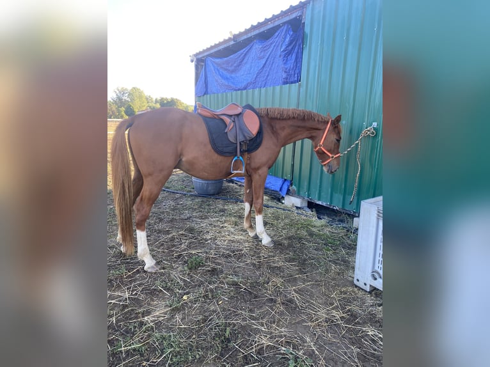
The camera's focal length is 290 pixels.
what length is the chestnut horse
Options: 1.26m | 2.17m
2.17m
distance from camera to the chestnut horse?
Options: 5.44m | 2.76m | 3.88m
2.76m
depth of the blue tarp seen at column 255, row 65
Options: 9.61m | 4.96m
4.96m
